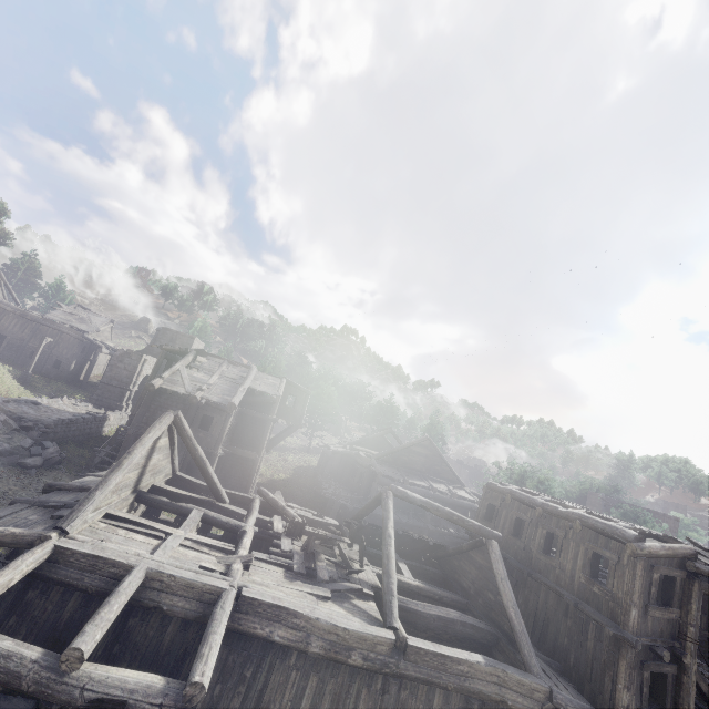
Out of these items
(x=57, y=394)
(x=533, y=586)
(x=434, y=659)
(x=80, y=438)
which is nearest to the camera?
(x=434, y=659)

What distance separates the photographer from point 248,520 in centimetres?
1441

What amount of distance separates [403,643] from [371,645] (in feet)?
3.20

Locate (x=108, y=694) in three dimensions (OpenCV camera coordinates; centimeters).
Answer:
(-444, 612, 639)

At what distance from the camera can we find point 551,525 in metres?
15.2

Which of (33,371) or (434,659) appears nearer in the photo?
(434,659)

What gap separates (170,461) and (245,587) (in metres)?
8.72

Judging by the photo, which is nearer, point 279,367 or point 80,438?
point 80,438

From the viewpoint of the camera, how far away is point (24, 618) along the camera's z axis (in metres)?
8.19

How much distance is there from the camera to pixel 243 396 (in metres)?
25.1

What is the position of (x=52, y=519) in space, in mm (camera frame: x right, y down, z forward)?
(-8190, 4463, 9617)

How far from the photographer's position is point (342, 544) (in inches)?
598

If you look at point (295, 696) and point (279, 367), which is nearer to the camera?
point (295, 696)

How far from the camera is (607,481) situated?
6372 centimetres

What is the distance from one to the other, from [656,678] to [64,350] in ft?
173

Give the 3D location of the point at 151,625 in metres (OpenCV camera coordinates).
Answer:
(-4.91, 6.54, 8.55)

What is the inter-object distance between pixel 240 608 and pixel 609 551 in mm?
12401

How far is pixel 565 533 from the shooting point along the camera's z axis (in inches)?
566

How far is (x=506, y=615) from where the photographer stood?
39.5 feet

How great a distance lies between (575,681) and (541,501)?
6.20m

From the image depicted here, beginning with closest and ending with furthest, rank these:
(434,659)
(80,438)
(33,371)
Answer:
(434,659) → (80,438) → (33,371)

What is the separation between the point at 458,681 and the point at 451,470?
21059 mm

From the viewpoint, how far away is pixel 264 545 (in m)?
17.6
